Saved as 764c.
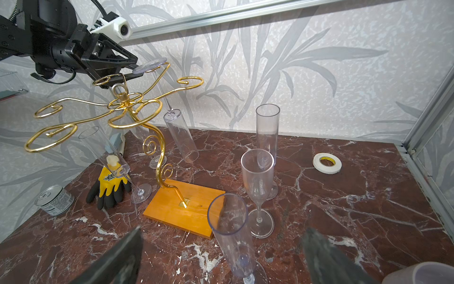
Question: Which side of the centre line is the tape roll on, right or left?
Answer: Right

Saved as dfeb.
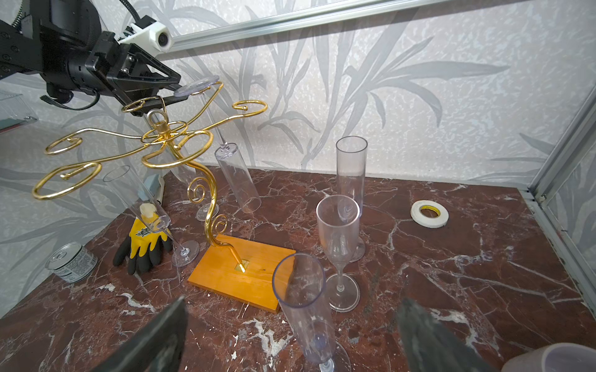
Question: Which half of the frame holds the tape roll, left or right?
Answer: Right

